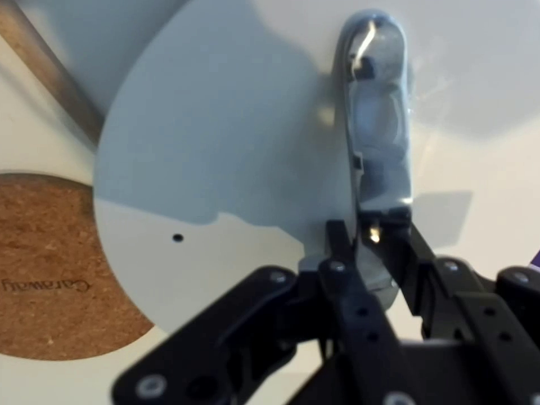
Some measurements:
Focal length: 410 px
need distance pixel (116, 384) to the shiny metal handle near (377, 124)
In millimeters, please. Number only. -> 108
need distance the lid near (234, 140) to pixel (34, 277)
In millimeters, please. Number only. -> 248
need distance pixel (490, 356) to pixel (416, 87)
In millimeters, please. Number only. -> 99
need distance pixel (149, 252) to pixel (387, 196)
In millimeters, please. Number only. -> 98
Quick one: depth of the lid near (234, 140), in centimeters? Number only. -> 15.3
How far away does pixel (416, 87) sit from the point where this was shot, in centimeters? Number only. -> 14.6
